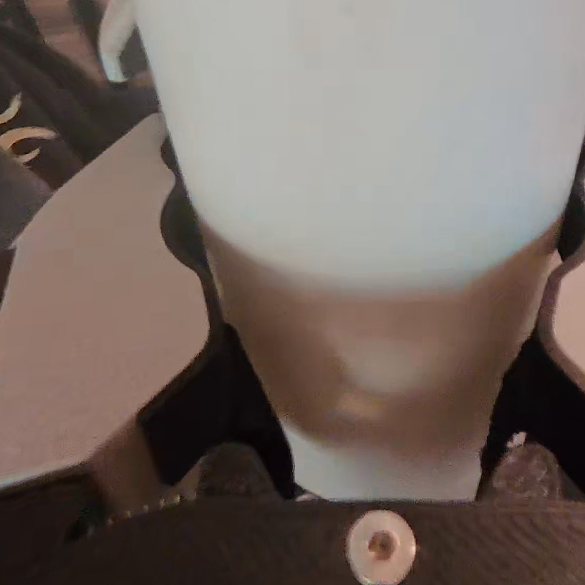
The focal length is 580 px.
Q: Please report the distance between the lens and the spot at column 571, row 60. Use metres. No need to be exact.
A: 0.07 m.
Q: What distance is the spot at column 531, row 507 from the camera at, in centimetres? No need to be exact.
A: 6 cm.
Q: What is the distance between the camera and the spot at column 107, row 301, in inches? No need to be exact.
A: 3 in.
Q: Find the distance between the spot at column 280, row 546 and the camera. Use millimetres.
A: 58 mm.
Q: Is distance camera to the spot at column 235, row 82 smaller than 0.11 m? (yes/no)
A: Yes.
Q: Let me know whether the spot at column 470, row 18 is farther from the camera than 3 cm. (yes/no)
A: Yes.
